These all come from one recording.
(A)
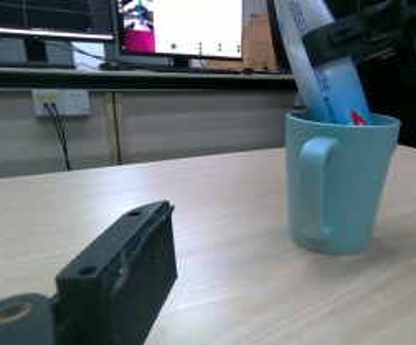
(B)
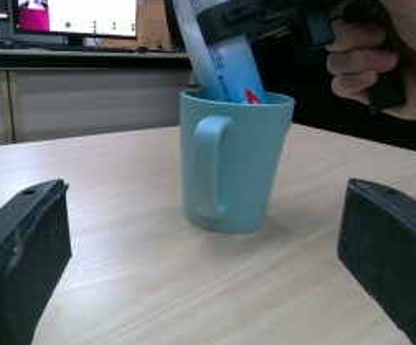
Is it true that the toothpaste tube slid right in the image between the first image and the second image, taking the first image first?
No.

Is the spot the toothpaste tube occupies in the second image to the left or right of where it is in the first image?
Left.

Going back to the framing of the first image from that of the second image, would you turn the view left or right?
Left.

